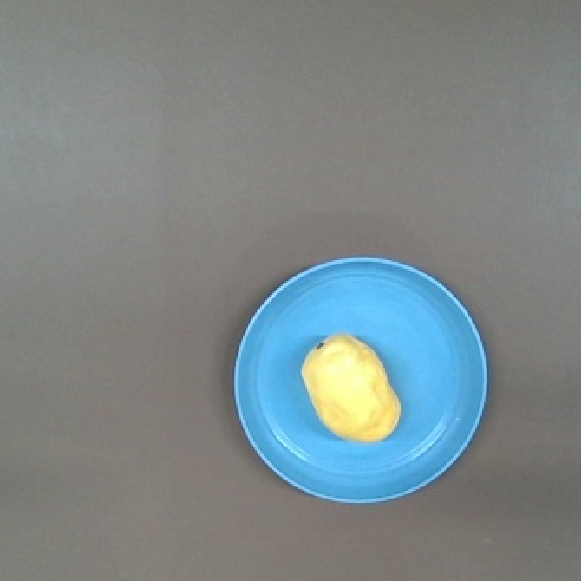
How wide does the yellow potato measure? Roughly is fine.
About 6 centimetres

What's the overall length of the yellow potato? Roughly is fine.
About 9 centimetres

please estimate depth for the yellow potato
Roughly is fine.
About 51 centimetres

